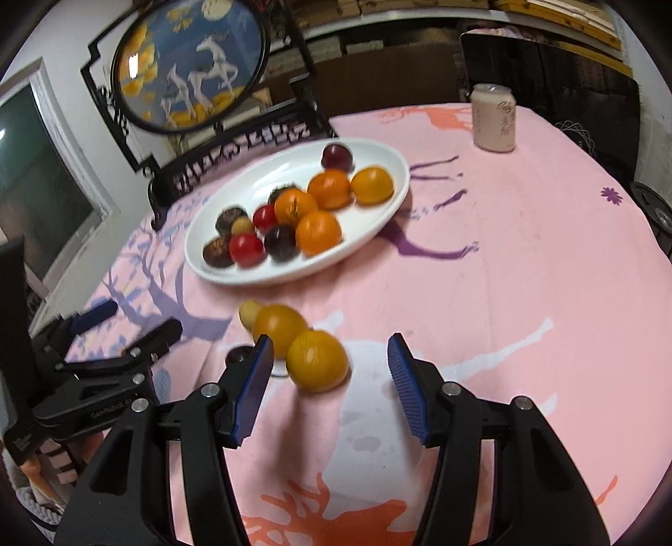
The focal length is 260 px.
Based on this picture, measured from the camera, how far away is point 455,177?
0.252 metres

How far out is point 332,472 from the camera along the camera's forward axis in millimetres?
113

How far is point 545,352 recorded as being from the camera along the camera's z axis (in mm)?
115

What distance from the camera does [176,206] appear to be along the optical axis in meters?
0.456

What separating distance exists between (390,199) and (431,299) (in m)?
0.112

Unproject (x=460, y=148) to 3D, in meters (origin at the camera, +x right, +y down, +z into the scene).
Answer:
(0.176, -0.173, 0.296)

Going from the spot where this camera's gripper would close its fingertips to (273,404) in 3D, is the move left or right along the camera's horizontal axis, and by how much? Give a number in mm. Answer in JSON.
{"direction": "left", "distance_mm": 40}

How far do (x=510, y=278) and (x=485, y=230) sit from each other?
54mm

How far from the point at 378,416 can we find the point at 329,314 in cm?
8.1

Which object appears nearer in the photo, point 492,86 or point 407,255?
point 407,255

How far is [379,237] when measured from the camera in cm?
22.5

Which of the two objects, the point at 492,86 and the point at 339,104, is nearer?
the point at 492,86

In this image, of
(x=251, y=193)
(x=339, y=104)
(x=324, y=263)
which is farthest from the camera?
(x=339, y=104)

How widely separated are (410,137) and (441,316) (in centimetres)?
31.5

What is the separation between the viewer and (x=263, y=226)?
25.0 cm

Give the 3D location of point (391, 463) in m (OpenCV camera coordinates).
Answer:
(0.031, 0.102, 0.109)

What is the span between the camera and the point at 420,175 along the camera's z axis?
27.0 centimetres

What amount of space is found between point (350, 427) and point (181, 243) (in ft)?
1.101

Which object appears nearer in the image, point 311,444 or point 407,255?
point 311,444

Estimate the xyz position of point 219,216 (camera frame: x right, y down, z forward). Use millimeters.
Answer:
(-133, -67, 279)

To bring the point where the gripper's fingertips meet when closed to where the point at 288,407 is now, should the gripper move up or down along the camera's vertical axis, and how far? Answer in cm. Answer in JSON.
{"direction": "down", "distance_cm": 4.9}

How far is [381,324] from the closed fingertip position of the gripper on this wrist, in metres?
0.051

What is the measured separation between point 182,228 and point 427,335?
1.269 feet

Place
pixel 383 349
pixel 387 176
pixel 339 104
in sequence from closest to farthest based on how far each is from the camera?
pixel 383 349 → pixel 387 176 → pixel 339 104

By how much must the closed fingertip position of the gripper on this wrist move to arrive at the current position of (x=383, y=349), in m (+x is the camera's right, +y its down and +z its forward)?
(0.031, 0.011, 0.029)

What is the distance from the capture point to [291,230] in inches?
8.55

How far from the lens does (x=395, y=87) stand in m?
0.833
